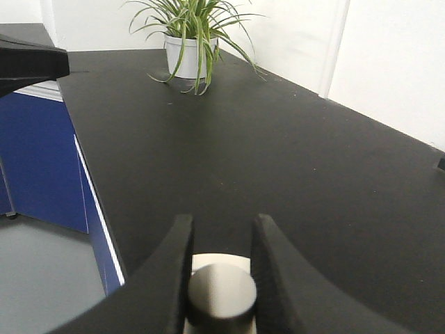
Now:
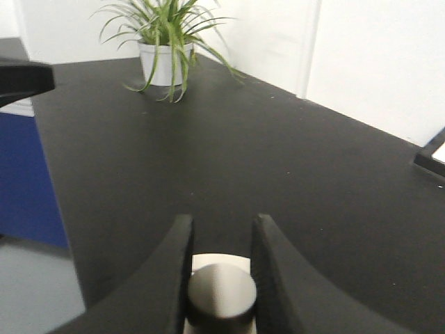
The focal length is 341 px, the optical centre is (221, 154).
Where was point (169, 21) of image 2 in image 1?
[196, 15]
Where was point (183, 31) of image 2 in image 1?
[209, 26]
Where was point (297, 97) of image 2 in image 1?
[320, 96]
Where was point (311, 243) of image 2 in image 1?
[334, 238]
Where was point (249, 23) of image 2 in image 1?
[275, 20]
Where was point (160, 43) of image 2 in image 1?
[186, 36]
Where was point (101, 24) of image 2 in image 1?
[128, 15]
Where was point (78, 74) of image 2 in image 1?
[104, 63]
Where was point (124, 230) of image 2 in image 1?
[154, 214]
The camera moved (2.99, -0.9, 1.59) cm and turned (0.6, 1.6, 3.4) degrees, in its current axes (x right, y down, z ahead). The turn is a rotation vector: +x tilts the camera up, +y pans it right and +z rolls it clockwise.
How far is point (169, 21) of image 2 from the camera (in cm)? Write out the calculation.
Match in image 1: (196, 15)
Lens distortion: small
Without the rotation = (196, 15) rotated by (-0.6, -1.6, -3.4) degrees = (178, 21)
Shift in x = 178 − 169 = 9 px, too small to triangulate
Estimated depth ≈ 105.5 cm
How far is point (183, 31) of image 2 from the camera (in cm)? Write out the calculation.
Match in image 1: (209, 26)
Lens distortion: small
Without the rotation = (209, 26) rotated by (-0.6, -1.6, -3.4) degrees = (192, 31)
Shift in x = 192 − 183 = 9 px, too small to triangulate
Estimated depth ≈ 113.1 cm
